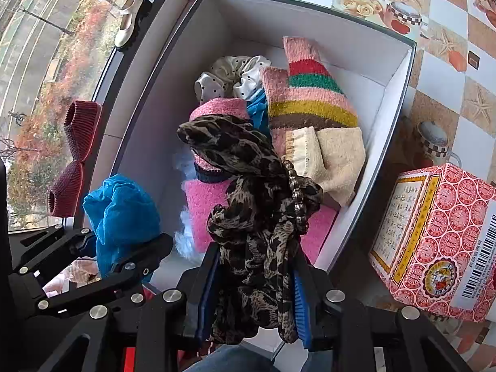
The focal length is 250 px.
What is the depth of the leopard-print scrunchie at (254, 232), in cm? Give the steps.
True size ≈ 3.6 cm
Edge pixels: (211, 235), (294, 221)
Size in the image = √((294 − 211)² + (235 − 221)²) = 84 px
Depth = focal length × true size / size in the image = 250 × 3.6 / 84 = 10.7 cm
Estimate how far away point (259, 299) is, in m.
0.10
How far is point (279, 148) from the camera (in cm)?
21.7
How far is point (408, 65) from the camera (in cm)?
14.9
